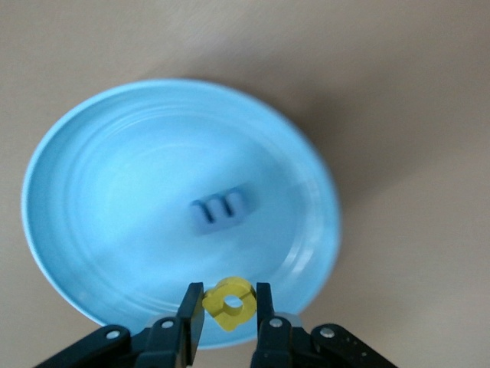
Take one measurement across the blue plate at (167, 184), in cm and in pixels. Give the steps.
True size ~ 18.7 cm
Edges: (23, 221), (332, 183)
Size in the image = sqrt((332 - 23)**2 + (221 - 183)**2) = 311 px
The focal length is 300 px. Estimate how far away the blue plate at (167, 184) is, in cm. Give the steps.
Distance from the camera = focal length * true size / size in the image = 300 * 18.7 / 311 = 18.0 cm
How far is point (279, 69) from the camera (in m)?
0.172
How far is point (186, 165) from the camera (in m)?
0.189
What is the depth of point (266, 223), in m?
0.205
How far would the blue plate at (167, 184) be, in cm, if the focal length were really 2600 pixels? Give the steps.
Distance from the camera = focal length * true size / size in the image = 2600 * 18.7 / 311 = 156.3 cm
